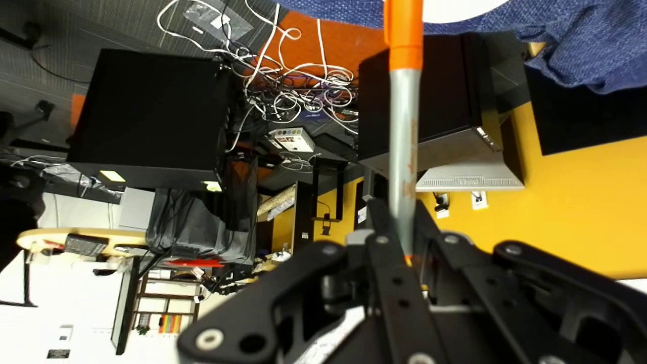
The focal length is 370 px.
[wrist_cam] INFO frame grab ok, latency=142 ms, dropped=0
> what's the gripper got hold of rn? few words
a thin stick with an orange end
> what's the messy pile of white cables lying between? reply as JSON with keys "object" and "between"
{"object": "white cables", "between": "two black boxes"}
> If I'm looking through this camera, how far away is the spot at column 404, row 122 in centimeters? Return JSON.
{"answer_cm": 13}
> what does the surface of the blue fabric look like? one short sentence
It has a mottled, flecked texture in lighter and darker blue.
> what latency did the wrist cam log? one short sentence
The logged latency was 142 ms.
